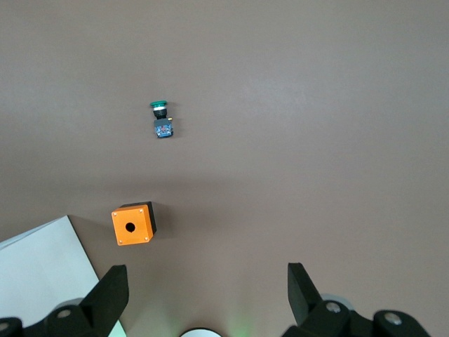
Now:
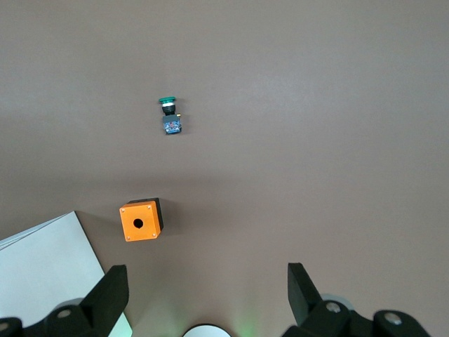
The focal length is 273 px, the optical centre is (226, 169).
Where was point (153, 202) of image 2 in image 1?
[145, 206]
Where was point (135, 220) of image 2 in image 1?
[127, 224]
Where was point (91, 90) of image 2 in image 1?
[83, 94]
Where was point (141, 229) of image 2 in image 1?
[133, 233]
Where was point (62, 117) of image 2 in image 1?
[55, 122]
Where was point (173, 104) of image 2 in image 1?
[164, 108]
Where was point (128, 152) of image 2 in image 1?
[120, 155]
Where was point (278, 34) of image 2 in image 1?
[268, 37]
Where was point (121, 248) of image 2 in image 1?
[114, 252]
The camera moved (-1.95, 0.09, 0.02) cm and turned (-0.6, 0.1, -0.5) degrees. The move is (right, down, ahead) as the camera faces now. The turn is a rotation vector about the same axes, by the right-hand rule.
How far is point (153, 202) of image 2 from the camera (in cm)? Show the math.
Same point in image 1: (145, 206)
Lens distortion: small
Without the rotation = (145, 206) rotated by (0.6, -0.1, 0.5) degrees = (144, 202)
Parallax in x = 144 - 153 = -9 px, too small to triangulate
Depth by eye ≈ 60.6 cm
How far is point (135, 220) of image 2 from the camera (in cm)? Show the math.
Same point in image 1: (127, 224)
Lens distortion: small
Without the rotation = (127, 224) rotated by (0.6, -0.1, 0.5) degrees = (126, 220)
Parallax in x = 126 - 135 = -9 px, too small to triangulate
Depth by eye ≈ 59.2 cm
